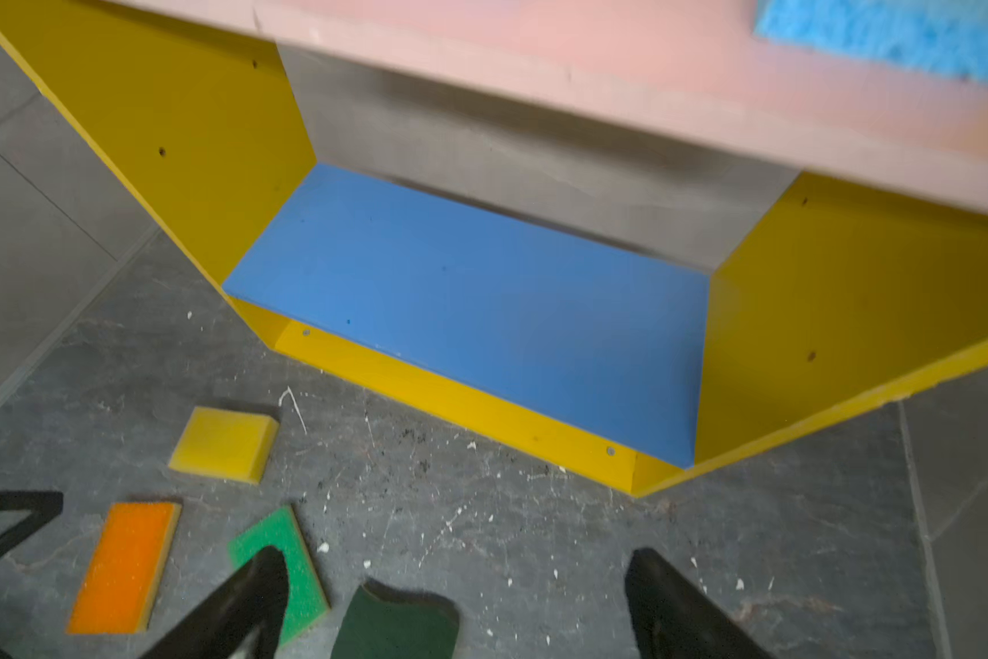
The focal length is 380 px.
depth check: moving the blue sponge @ (881, 24) to the yellow sponge @ (225, 442), does it go closer to the camera or farther from it?
(A) farther (B) closer
=> A
If the bright green sponge @ (279, 531) is the reference, is the blue sponge @ (881, 24) farther from the camera or closer?
(A) closer (B) farther
=> A
Keeping the yellow sponge @ (225, 442) where it is, which way must the blue sponge @ (881, 24) be moved to reach it, right or left?
(A) right (B) left
=> B
The blue sponge @ (881, 24) stays where it is. Does the bright green sponge @ (279, 531) need to move up or down in the image to get there?
(A) up (B) down
=> A
Looking at the blue sponge @ (881, 24), would the orange sponge @ (114, 602) have to come closer to the camera or go farther from it to end up there?
(A) closer (B) farther
=> A
